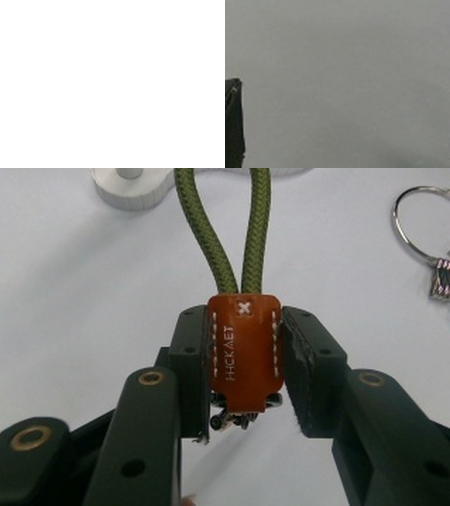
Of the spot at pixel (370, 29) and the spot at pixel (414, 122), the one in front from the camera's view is the spot at pixel (414, 122).
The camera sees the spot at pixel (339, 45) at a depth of 152 mm.
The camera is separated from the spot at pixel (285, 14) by 162 mm.
